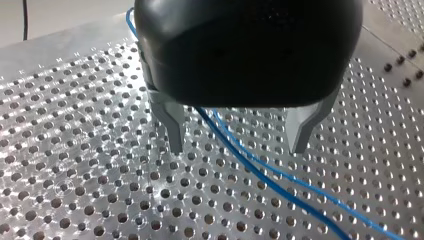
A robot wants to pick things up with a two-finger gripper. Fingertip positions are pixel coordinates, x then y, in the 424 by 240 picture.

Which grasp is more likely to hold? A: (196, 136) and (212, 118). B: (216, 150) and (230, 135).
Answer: B

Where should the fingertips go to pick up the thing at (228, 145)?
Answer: [[238, 178], [253, 157]]

